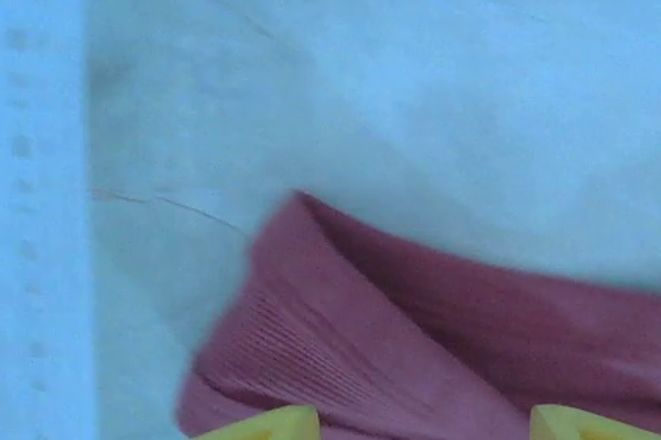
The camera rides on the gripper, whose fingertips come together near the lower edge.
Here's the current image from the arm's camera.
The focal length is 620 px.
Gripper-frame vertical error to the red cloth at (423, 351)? down 3 cm
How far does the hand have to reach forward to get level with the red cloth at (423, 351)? 6 cm
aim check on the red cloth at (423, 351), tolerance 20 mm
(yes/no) no
